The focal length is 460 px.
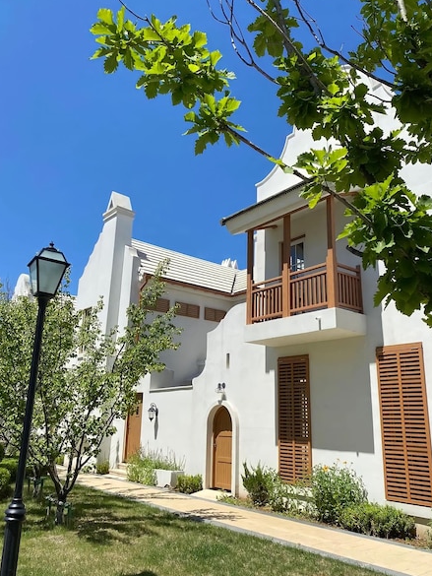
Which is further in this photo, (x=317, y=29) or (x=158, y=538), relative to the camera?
(x=158, y=538)

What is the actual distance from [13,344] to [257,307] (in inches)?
227

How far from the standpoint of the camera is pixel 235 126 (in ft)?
9.63

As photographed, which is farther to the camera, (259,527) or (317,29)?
(259,527)

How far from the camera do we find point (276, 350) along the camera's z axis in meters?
12.0

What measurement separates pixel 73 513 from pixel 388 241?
9.64 m

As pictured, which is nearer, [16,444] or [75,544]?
[75,544]

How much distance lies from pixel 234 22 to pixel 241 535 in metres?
7.96

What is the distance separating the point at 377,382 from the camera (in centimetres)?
951

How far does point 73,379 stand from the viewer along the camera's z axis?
9.09m

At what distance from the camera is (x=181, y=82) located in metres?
2.85

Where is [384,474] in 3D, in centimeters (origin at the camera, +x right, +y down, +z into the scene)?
(332, 367, 902)

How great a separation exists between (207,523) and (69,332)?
4.76 metres

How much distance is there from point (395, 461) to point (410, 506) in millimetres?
806

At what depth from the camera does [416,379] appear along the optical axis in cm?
886

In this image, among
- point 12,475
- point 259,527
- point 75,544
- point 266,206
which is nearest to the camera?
point 75,544

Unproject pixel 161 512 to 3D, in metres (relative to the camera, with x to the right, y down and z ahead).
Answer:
(-1.20, 4.97, 10.15)

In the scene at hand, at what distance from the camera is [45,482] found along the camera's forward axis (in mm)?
14763

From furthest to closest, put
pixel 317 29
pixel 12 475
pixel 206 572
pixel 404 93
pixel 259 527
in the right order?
pixel 12 475 → pixel 259 527 → pixel 206 572 → pixel 317 29 → pixel 404 93

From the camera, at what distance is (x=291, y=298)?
10.8 metres

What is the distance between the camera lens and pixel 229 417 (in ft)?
42.8

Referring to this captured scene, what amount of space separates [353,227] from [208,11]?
2507 millimetres

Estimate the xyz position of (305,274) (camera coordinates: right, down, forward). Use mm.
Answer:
(2360, -363, 12030)
